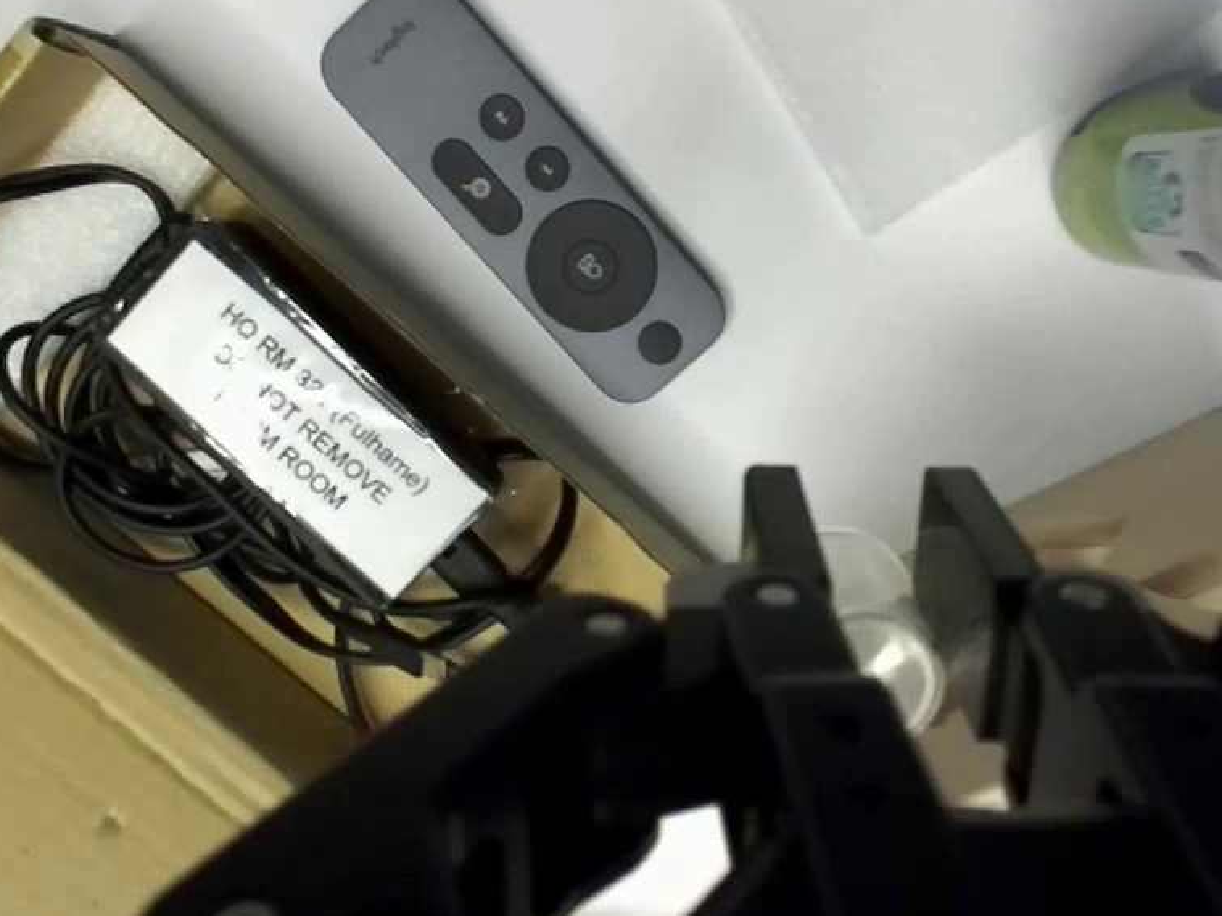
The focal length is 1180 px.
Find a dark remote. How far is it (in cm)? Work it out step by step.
Pixel: (493, 152)
Edges: (362, 6), (685, 365)
Size in the image = sqrt((685 - 362)**2 + (365 - 6)**2) = 483 px
Physical size ~ 13.8 cm
Distance = focal length * physical size / size in the image = 1180 * 13.8 / 483 = 33.7 cm
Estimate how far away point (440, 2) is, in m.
0.335
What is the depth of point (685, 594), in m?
0.139
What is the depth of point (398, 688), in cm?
37.7
